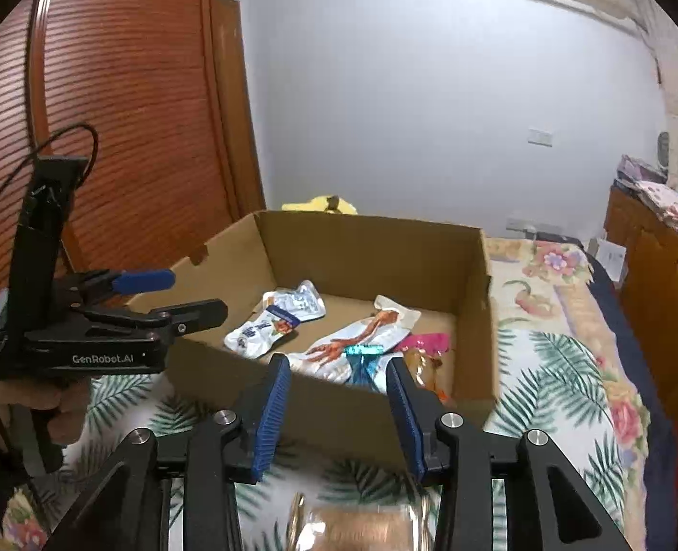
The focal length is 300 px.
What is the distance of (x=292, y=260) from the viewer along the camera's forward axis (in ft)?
1.39

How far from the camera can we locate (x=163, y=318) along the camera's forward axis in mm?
138

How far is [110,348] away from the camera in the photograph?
0.11 meters

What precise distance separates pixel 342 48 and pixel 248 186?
118.1 centimetres

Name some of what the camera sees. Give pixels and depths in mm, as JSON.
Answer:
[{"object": "slatted wooden door", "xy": [120, 127], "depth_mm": 605}]

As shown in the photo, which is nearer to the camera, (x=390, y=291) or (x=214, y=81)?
(x=390, y=291)

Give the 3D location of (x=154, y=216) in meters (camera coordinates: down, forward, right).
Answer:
(-0.195, 0.803, -0.589)

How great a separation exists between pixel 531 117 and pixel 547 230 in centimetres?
77.0

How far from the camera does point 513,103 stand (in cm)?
132.6

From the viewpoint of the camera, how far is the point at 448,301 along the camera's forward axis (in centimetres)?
36.6

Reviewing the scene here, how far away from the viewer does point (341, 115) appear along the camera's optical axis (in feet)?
5.77

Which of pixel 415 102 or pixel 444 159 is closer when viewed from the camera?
pixel 415 102

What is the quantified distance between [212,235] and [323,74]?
134.6 cm

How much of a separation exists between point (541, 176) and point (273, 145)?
1.88 metres

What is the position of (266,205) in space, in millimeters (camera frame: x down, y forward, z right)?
(-575, 2339, -595)

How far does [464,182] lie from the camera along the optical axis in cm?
172.6

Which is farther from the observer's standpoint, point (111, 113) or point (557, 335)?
point (111, 113)

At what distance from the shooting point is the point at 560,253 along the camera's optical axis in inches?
37.80
